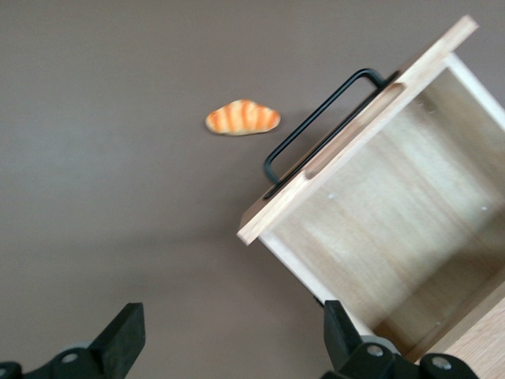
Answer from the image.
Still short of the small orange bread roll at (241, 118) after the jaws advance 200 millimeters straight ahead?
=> yes
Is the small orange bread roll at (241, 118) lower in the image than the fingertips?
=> no
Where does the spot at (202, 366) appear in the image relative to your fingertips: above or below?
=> below
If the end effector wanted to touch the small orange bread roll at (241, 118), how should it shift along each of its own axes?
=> 10 millimeters left, then 123 millimeters up, then 416 millimeters forward
